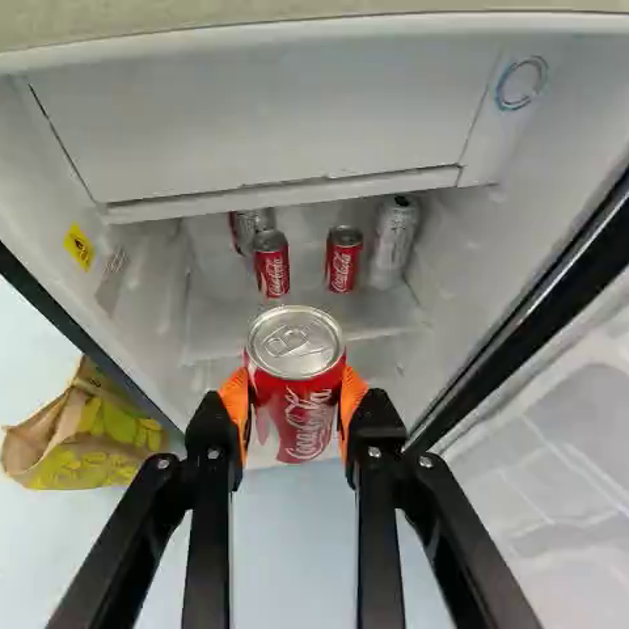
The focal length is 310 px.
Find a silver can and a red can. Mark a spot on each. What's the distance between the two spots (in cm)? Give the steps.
Silver can: pixel (397, 223), depth ≈ 43.7 cm
Red can: pixel (295, 353), depth ≈ 16.6 cm
Difference across the image ≈ 21.6 cm
Depth difference = 43.7 - 16.6 = 27.1 cm
Straight-line distance = √(difference across the image² + depth difference²) = √(21.6² + 27.1²) = 34.7 cm
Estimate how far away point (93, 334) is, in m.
0.28
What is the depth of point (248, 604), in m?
0.60
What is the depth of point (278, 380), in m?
0.16
